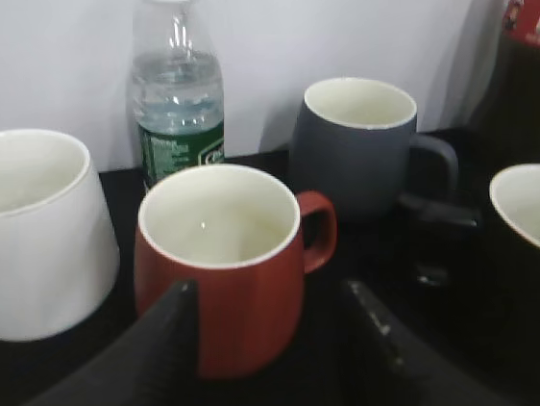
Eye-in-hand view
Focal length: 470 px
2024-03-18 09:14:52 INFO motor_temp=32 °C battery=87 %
What depth would a depth sensor at the camera report for the spot at (103, 42)? (Unit: inches) Answer in JSON.
Answer:
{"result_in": 12.8}
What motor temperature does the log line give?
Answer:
32 °C
From where this photo was taken, how far away is the spot at (305, 338)? (Unit: inches) Answer in JSON.
Answer:
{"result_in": 10.1}
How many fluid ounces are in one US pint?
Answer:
There are 16 US fluid ounces in one US pint.
What distance is there between the plain white ceramic mug seen at (25, 230) and the spot at (305, 338)? (Unit: inches) Answer in JSON.
Answer:
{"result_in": 5.9}
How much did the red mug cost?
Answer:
Can't tell from the photo.
Depth estimate for the plain white ceramic mug seen at (25, 230), please. (Unit: inches) Answer in JSON.
Answer:
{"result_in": 8.6}
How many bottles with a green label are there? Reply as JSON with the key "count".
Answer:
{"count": 1}
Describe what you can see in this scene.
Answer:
Several mugs with pale insides stand on a dark surface, including a white one, a red one and a dark grey-blue one. A clear plastic bottle with a green label stands behind them, against a pale wall. Two blurry dark gripper fingers reach in from the bottom.
